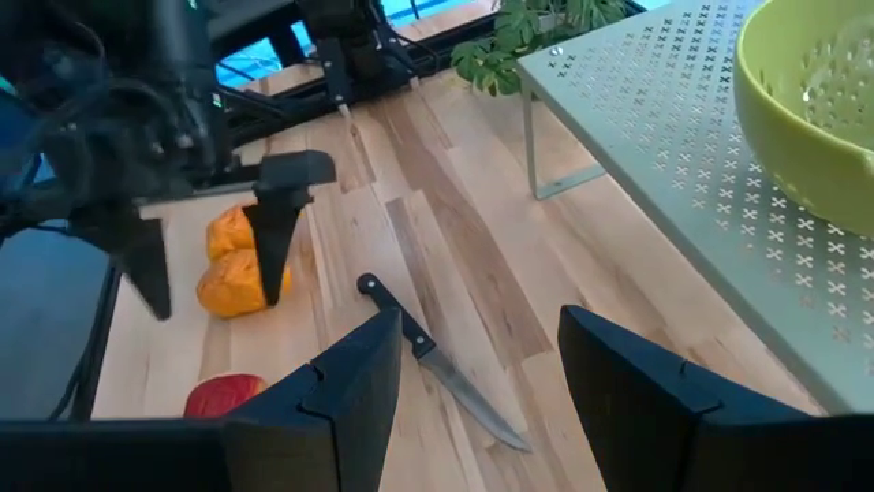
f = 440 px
The fingertips would draw even with the green colander seen at x=806, y=40 after a forward move of 13.2 cm.
The move that takes the tool tip to the knife seen at x=429, y=354, in its own frame, is 2.4 cm left, 15.3 cm down and 21.2 cm forward.
Per the wrist feed, pointing the jaws at the green colander seen at x=806, y=40 needs a move up.
In the left-right direction, the green colander seen at x=806, y=40 is displaced from the claw by 15.9 cm right.
